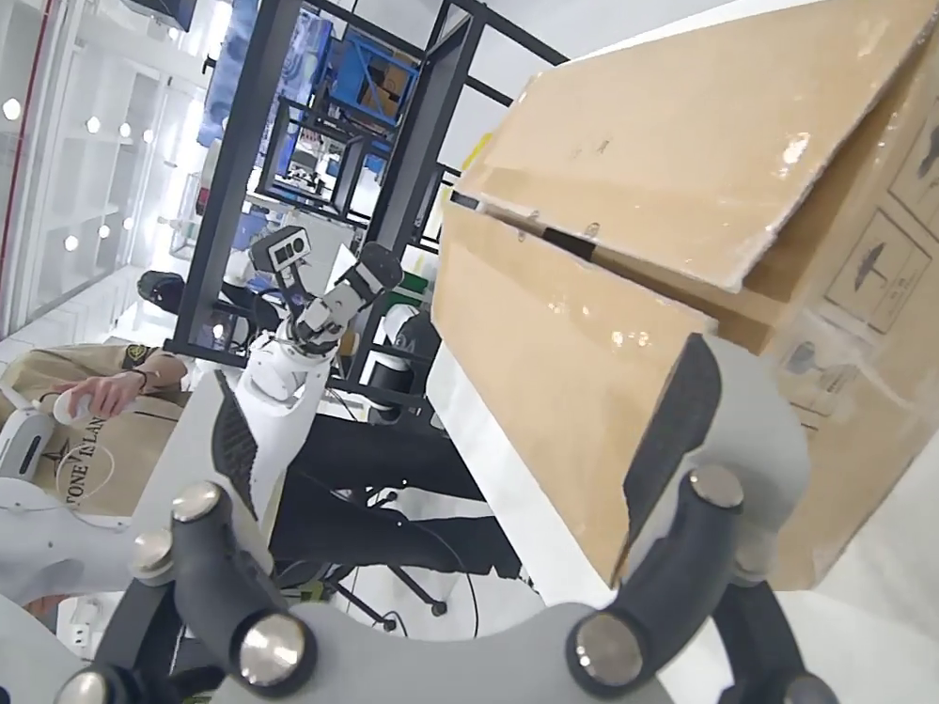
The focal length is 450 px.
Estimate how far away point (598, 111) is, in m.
0.269
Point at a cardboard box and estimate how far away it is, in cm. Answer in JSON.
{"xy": [835, 187], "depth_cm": 14.1}
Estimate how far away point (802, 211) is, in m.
0.149
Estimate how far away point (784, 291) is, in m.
0.149
